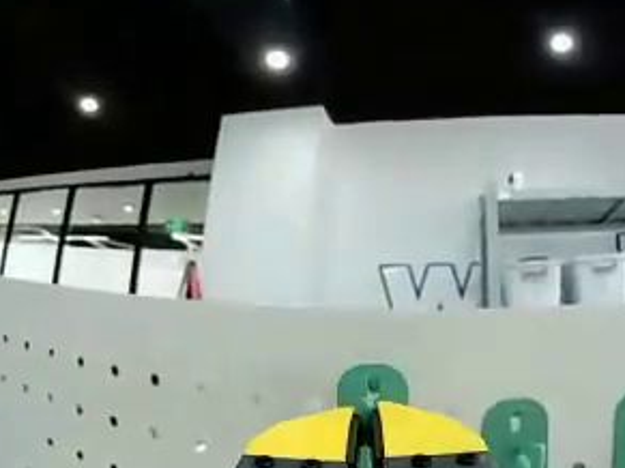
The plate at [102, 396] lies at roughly 0.7 ft from the camera.
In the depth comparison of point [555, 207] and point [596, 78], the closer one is point [555, 207].
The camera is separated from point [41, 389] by 0.7 ft.
